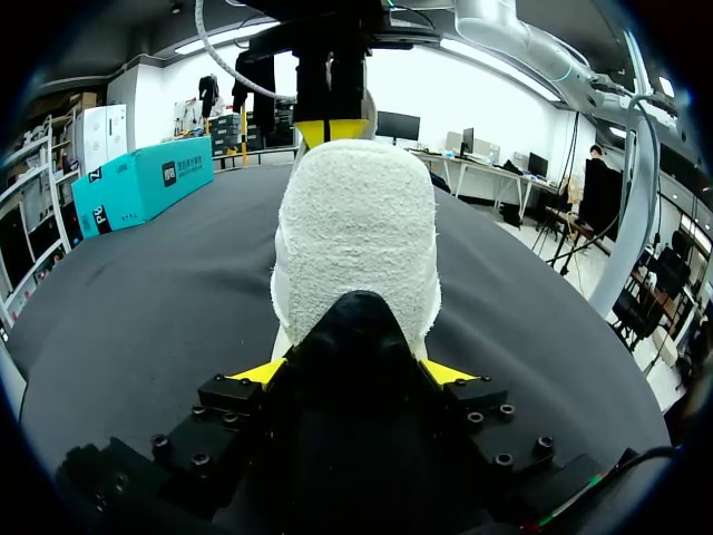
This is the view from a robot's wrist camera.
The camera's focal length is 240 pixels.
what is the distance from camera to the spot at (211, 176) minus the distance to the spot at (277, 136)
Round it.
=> -166 cm
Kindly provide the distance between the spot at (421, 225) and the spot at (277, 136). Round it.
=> 284 cm
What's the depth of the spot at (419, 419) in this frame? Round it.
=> 10 cm
